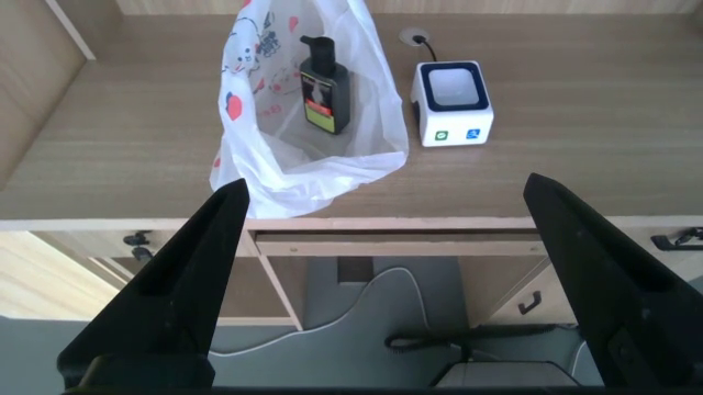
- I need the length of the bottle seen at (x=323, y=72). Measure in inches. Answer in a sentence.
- In real life, the bottle seen at (x=323, y=72) is about 5.2 inches long.
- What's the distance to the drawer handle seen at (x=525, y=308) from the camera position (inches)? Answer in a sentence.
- In this image, the depth of the drawer handle seen at (x=525, y=308) is roughly 32.0 inches.
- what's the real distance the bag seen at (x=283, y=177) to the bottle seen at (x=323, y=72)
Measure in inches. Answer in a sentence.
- The estimated distance from the bottle seen at (x=323, y=72) to the bag seen at (x=283, y=177) is 6.8 inches.
